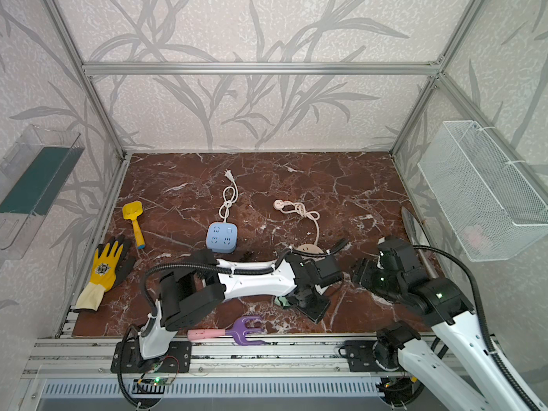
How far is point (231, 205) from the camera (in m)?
1.053
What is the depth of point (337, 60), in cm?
97.8
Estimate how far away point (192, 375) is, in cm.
73.1
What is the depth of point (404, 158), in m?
1.232
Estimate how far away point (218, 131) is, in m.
1.205
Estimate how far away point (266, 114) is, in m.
1.146
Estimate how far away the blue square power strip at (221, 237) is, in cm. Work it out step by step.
Edge pixels: (205, 237), (237, 237)
True size ≈ 10.8 cm
Size in pixels = 237 - 205 = 32 px
Focal length ≈ 290 px
Distance = focal length × true size / size in pixels = 290 × 10.8 / 32 = 97.9 cm
